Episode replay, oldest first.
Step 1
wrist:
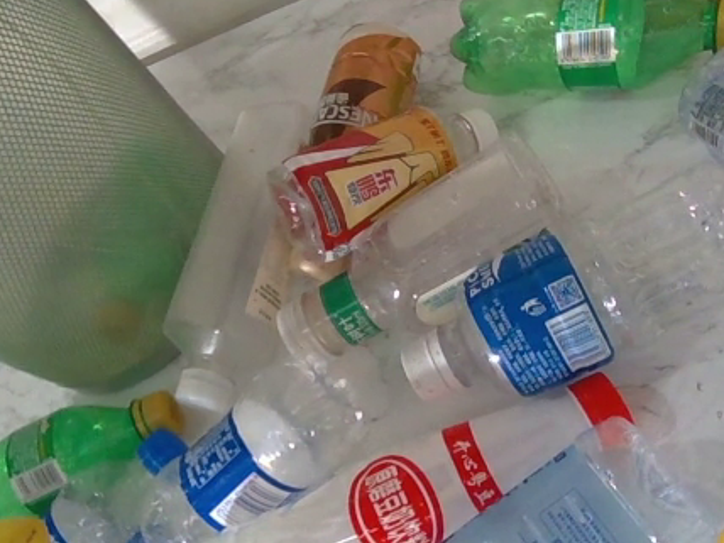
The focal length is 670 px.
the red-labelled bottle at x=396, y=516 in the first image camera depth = 268 millimetres
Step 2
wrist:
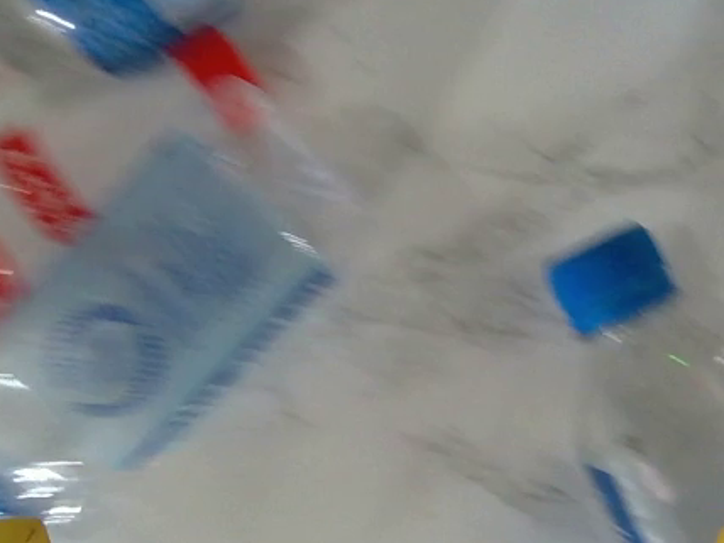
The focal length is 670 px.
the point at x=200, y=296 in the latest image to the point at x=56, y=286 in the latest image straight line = 39 millimetres
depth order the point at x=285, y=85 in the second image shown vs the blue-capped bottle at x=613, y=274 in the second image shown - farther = the point at x=285, y=85 in the second image shown
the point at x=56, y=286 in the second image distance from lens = 173 millimetres
